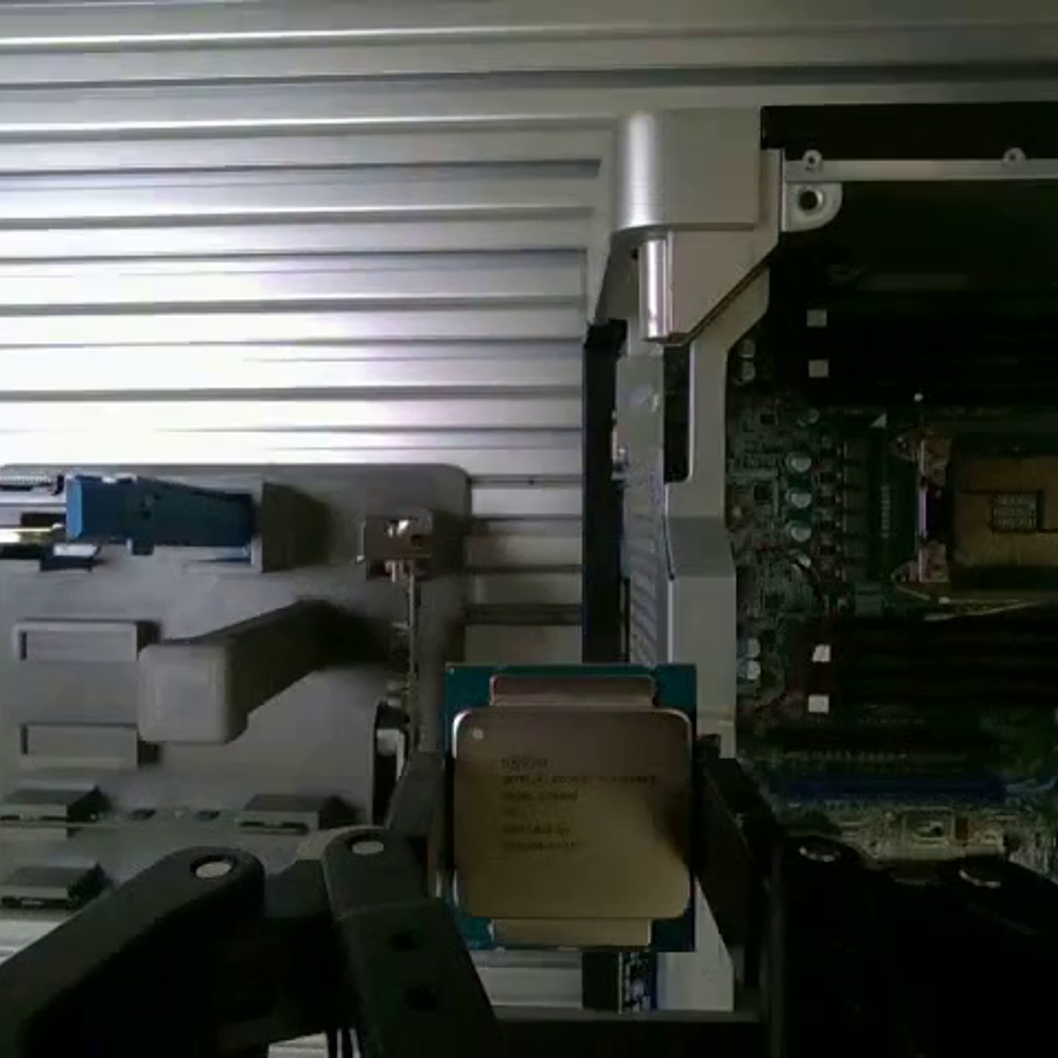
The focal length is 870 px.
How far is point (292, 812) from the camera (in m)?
0.37
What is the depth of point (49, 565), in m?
0.38
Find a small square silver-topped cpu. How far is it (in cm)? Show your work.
Position in the image: (574, 799)
Endpoints: (571, 710), (571, 918)
Span in pixels = 918 - 710 = 208 px
Real span: about 3.4 cm
Depth = focal length * real span / span in pixels = 870 * 3.4 / 208 = 14.2 cm
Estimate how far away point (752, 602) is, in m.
0.37
